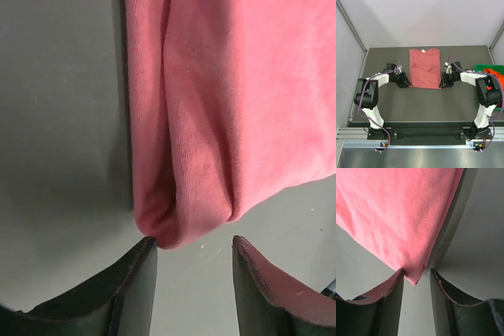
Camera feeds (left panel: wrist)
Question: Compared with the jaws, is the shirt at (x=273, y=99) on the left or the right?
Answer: Right, I think.

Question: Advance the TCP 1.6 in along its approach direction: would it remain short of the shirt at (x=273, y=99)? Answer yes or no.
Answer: Yes

